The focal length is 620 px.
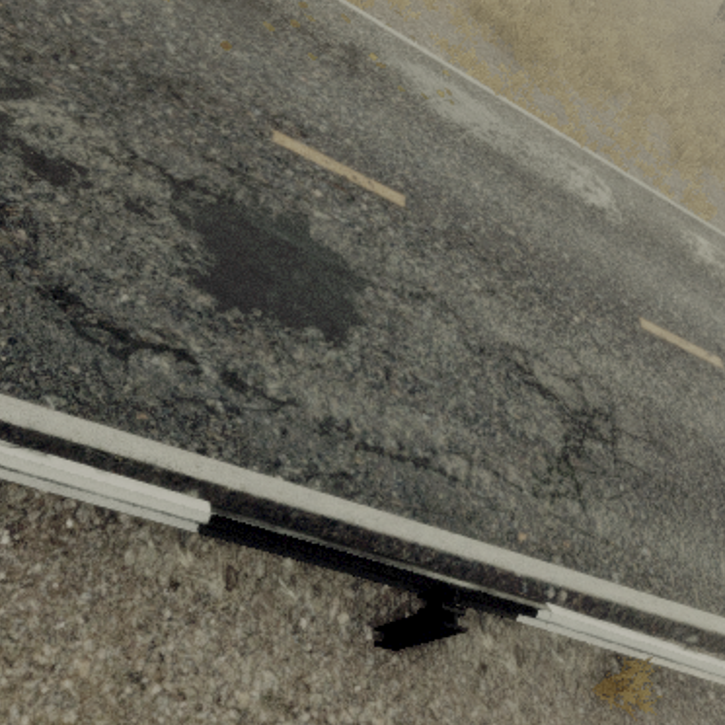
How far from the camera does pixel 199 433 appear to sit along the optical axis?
166 inches

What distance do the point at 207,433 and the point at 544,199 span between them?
242 inches

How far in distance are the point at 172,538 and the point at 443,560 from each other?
217 cm

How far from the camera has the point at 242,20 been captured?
7187 millimetres

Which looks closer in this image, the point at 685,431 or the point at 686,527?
the point at 686,527

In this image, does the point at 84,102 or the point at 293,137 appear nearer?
the point at 84,102

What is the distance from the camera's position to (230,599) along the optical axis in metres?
3.85

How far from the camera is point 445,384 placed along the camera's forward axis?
5805 mm

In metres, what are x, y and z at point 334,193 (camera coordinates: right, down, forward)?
(-0.33, -1.59, 6.36)

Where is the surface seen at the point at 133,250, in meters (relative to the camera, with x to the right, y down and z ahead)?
(-1.75, -0.83, 4.68)

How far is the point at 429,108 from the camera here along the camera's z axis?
8.47 meters

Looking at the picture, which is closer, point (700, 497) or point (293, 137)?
point (293, 137)

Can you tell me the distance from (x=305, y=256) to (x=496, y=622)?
3469 millimetres

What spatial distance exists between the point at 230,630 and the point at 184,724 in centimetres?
62

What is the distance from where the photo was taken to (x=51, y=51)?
5.29 metres

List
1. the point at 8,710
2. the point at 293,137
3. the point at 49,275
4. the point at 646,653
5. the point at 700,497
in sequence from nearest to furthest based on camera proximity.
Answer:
the point at 8,710 < the point at 49,275 < the point at 646,653 < the point at 293,137 < the point at 700,497

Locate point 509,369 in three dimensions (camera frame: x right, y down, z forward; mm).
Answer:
(1391, 113, 6417)

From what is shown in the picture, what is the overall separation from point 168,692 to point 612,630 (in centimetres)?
314

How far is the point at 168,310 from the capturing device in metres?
4.58

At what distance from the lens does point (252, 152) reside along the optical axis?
601cm

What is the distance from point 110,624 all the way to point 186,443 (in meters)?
1.28

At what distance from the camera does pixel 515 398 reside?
6.24 m

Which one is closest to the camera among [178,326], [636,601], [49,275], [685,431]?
[49,275]
